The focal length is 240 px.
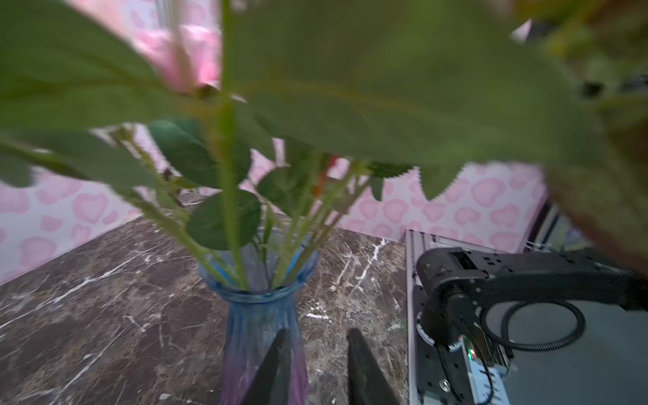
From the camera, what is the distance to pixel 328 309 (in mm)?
442

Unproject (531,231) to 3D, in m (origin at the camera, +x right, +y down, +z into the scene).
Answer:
(0.495, 0.065, 0.590)

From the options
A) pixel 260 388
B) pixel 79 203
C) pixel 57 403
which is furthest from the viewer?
pixel 79 203

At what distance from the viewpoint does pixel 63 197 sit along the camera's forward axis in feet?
1.70

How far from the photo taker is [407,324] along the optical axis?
431mm

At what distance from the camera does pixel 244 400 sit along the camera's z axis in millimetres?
60

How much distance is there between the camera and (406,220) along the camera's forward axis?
700mm

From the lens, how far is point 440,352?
0.37 metres

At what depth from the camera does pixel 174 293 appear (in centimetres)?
44.3

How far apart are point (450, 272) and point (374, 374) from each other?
12.26 inches

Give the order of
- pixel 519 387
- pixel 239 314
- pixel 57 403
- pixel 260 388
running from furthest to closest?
pixel 519 387
pixel 57 403
pixel 239 314
pixel 260 388

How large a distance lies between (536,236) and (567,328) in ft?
0.66

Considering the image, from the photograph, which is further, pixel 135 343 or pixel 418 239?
pixel 418 239

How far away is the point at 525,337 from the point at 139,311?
26.00 inches

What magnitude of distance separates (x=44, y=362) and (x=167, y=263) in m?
0.21

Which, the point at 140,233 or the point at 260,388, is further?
the point at 140,233

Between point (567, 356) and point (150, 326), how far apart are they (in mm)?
676

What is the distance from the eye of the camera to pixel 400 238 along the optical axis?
0.72m

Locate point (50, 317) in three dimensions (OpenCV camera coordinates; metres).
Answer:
(-0.440, 0.174, 0.378)

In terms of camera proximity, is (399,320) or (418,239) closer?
(399,320)

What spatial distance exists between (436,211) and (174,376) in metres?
0.64

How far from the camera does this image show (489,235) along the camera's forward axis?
2.103 ft

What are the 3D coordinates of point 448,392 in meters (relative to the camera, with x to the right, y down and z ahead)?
(0.168, 0.241, 0.331)
